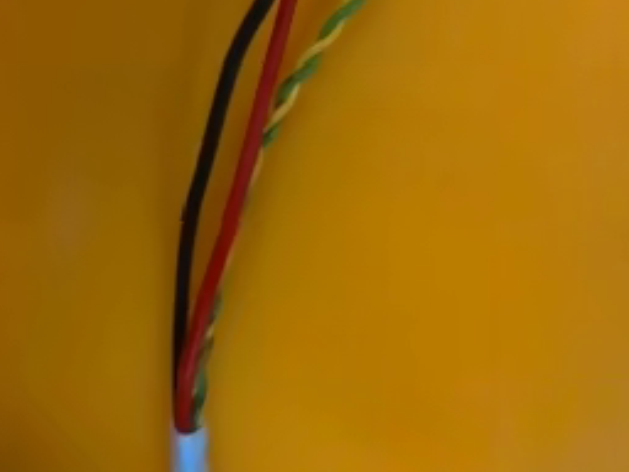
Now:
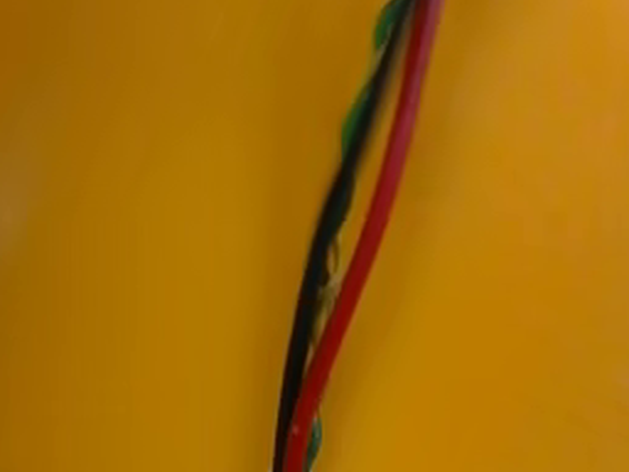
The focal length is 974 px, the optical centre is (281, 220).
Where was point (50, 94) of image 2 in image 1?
[116, 143]
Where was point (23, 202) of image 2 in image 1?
[97, 224]
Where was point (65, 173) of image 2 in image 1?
[128, 201]
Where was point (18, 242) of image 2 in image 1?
[94, 254]
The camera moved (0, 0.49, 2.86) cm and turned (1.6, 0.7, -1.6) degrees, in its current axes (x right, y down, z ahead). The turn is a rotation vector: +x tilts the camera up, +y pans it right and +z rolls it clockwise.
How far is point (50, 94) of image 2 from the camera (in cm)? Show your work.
Same point in image 1: (116, 143)
Lens distortion: small
With the camera's turn undone = (116, 143) rotated by (-1.6, -0.7, 1.6) degrees = (106, 165)
Parallax in y = 165 - 94 = 71 px
Pixels from centre = 165 - 220 = -55 px
Depth = (focal length * move down - pixels from centre * move ahead) / parallax = (974 * 0.49 - (-55) * 2.86) / 71 = (477.26 - (-157.3)) / 71 = 634.56 / 71 = 8.9 cm
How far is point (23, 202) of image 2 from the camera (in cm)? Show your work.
Same point in image 1: (97, 224)
Lens distortion: small
With the camera's turn undone = (97, 224) rotated by (-1.6, -0.7, 1.6) degrees = (84, 246)
Parallax in x = 84 - 23 = 61 px
Pixels from centre = 84 - 281 = -197 px
Depth = (focal length * move right - pixels from centre * move ahead) / parallax = (974 * 0 - (-197) * 2.86) / 61 = (0 - (-563.42)) / 61 = 563.42 / 61 = 9.2 cm
